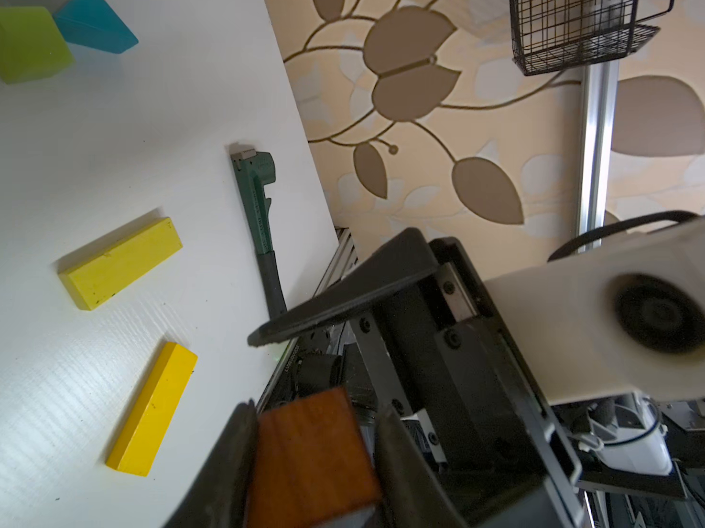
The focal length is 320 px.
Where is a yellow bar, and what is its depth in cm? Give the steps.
Pixel: (141, 437)
Opposite edges: (136, 401), (171, 418)
Apparent span = sqrt((171 - 136)^2 + (418 - 401)^2) = 39 px
Physical span ≈ 3.1 cm
Depth = focal length * physical span / apparent span = 320 * 3.1 / 39 = 25.4 cm
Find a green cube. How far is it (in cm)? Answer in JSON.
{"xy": [16, 33], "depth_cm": 18.4}
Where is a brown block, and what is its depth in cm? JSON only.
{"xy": [313, 477], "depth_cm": 7.6}
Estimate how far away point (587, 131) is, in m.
0.436
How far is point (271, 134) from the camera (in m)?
0.447
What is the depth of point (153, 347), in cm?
27.2
